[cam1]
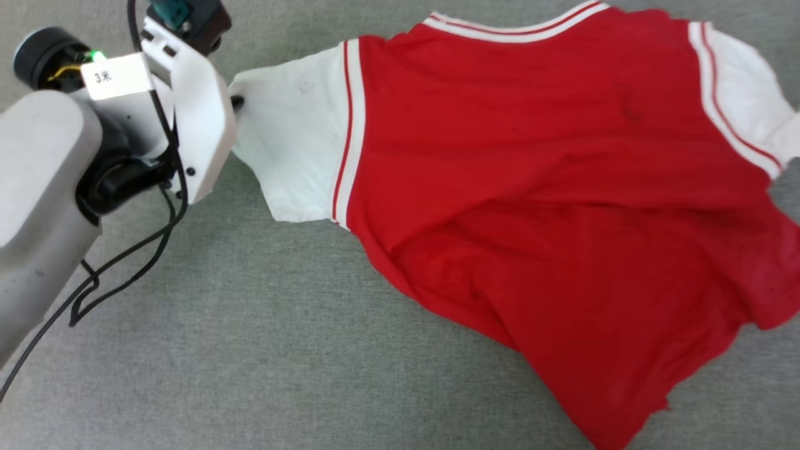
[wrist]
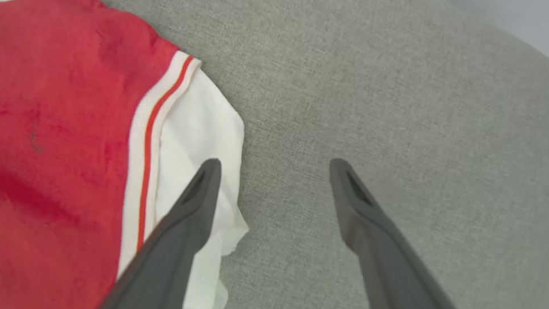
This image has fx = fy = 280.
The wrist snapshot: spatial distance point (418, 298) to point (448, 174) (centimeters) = 19.1
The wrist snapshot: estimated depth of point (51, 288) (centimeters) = 17.1
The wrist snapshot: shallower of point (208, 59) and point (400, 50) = point (208, 59)
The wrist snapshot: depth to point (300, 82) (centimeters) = 19.4
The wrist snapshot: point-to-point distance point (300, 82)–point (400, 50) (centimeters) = 8.7
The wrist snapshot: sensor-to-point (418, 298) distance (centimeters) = 6.0
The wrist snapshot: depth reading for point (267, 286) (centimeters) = 19.4
